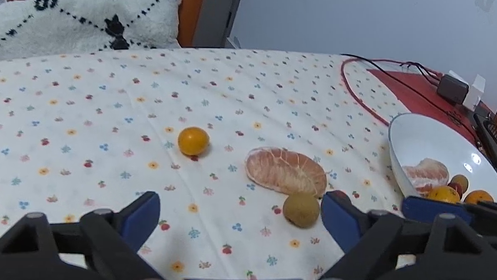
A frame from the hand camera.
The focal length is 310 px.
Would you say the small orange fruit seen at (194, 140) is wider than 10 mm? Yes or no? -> Yes
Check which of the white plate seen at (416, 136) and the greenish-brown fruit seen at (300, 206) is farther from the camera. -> The white plate
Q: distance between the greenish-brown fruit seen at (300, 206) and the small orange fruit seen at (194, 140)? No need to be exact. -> Roughly 99 mm
